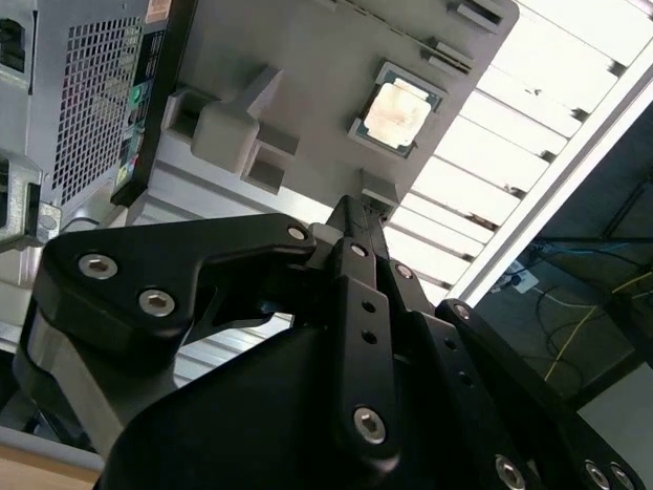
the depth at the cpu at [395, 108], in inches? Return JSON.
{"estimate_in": 12.6}
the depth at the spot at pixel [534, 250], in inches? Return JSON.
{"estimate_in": 51.8}
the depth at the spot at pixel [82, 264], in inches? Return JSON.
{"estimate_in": 2.8}
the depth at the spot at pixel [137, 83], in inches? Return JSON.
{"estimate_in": 11.5}
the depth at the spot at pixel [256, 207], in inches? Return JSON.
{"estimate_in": 15.6}
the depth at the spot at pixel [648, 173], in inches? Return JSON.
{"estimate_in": 47.3}
